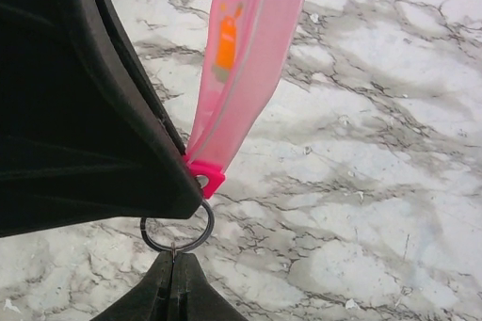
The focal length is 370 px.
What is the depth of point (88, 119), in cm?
8.9
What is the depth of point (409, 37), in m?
0.352
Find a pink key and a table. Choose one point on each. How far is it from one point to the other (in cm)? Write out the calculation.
Pink key: at (244, 61), depth ≈ 11.2 cm
Table: at (378, 267), depth ≈ 28.6 cm
Difference across the image ≈ 15.6 cm
Depth difference = 28.6 - 11.2 = 17.4 cm
Total distance = sqrt(difference across the image^2 + depth difference^2) = sqrt(15.6^2 + 17.4^2) = 23.4 cm
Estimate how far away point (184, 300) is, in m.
0.094
